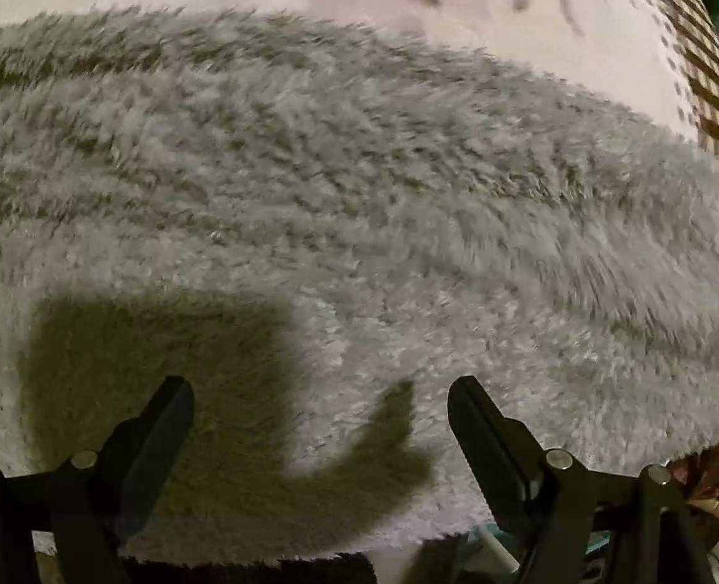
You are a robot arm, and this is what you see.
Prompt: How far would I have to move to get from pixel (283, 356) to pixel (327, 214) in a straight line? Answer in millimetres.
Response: Pixel (283, 356) and pixel (327, 214) are 60 millimeters apart.

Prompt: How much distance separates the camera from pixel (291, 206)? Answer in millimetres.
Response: In camera coordinates, pixel (291, 206) has a depth of 150 millimeters.

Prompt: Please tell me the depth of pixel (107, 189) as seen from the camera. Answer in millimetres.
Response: The camera sees pixel (107, 189) at a depth of 131 millimeters.

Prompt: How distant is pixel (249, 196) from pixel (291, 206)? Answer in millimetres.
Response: Pixel (249, 196) lies at a distance from pixel (291, 206) of about 18 millimeters.

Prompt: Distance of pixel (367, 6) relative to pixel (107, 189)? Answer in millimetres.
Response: The real-world distance between pixel (107, 189) and pixel (367, 6) is approximately 151 millimeters.

